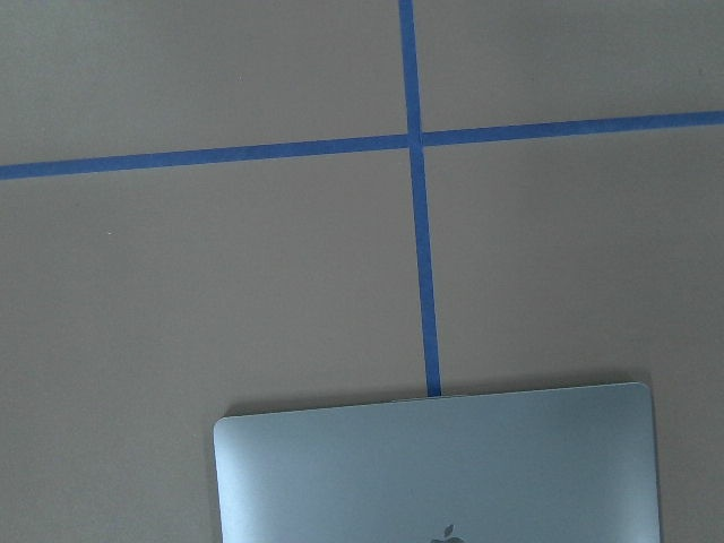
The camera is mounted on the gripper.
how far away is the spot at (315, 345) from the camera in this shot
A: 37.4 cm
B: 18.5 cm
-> A
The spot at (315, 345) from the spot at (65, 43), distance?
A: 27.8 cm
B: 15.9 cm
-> A
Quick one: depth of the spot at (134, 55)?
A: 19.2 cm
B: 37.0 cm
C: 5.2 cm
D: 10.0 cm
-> B
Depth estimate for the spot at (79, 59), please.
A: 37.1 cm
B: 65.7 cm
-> A
